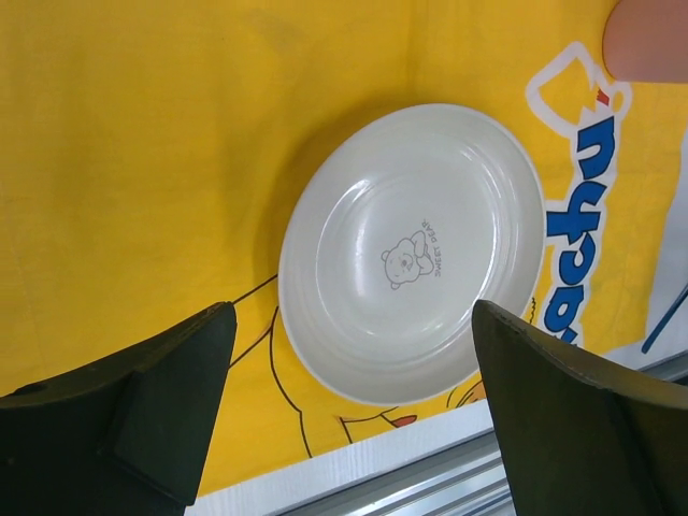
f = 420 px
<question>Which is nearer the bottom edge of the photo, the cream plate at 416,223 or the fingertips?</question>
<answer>The fingertips are closer to the bottom edge than the cream plate at 416,223.</answer>
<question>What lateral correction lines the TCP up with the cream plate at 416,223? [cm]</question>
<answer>4.3 cm right, approximately.</answer>
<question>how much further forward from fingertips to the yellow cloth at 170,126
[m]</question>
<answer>About 0.103 m along the axis.</answer>
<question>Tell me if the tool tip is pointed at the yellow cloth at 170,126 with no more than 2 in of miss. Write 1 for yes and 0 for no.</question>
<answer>0</answer>
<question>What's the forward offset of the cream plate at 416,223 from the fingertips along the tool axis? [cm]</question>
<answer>Estimated 11.8 cm.</answer>
